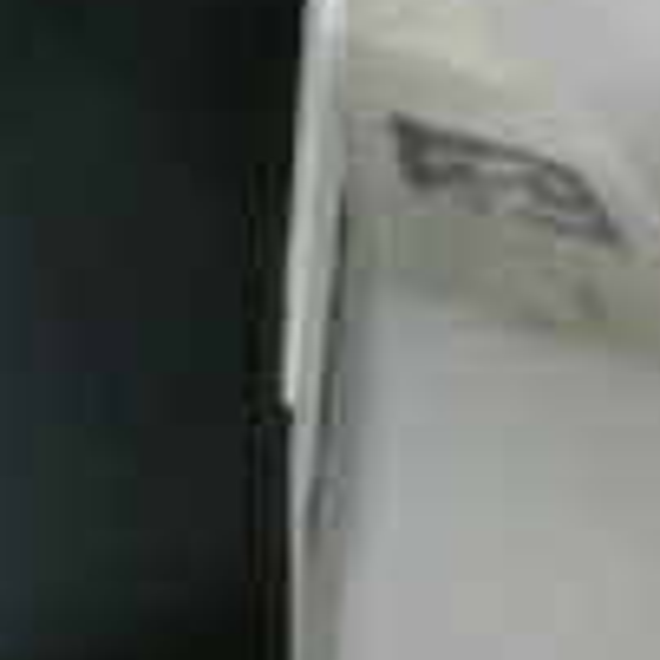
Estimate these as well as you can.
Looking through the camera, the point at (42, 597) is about 185 millimetres away.
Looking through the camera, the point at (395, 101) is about 105 millimetres away.
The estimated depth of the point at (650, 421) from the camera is 65 millimetres.
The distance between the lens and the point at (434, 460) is 65 millimetres.
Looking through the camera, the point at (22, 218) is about 168 millimetres away.
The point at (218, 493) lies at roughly 182 millimetres from the camera.
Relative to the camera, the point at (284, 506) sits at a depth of 182 millimetres.
